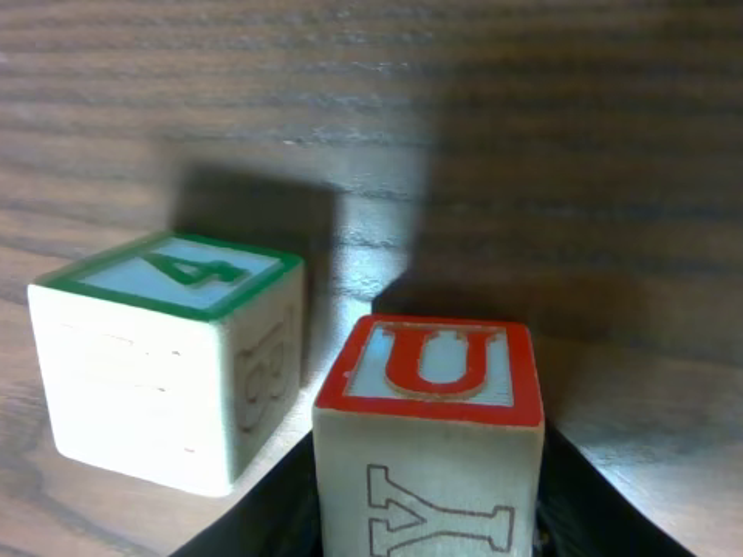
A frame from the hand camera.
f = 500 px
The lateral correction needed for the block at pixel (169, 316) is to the left.
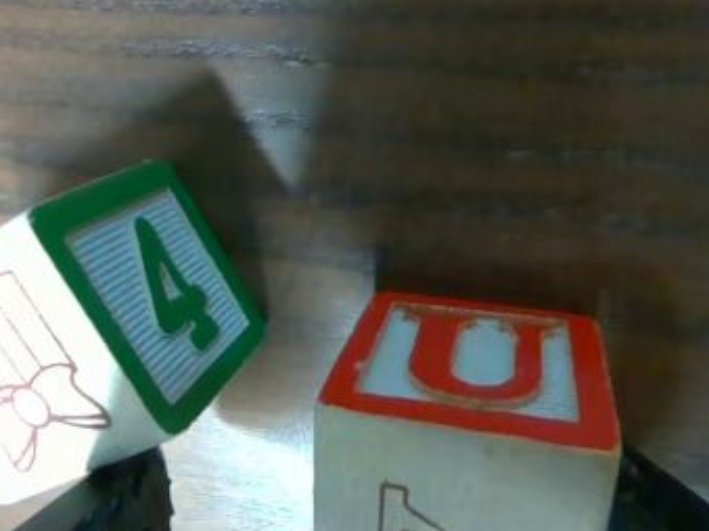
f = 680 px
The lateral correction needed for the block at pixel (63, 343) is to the left.
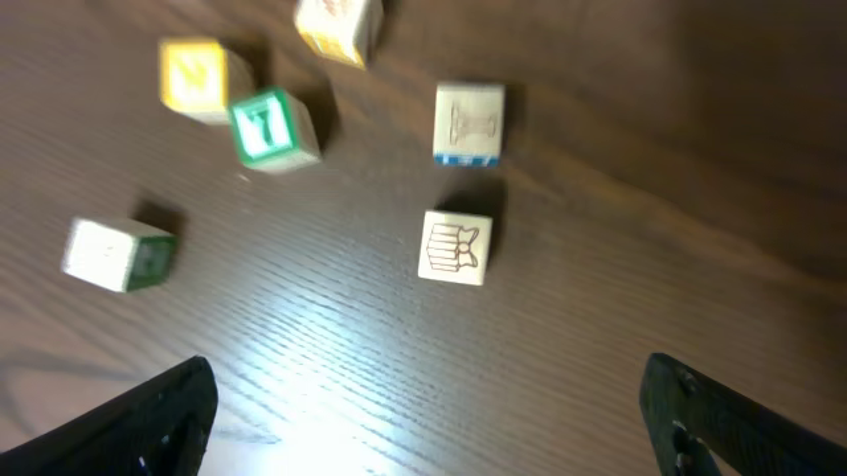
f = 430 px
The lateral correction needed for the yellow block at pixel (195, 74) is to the left.
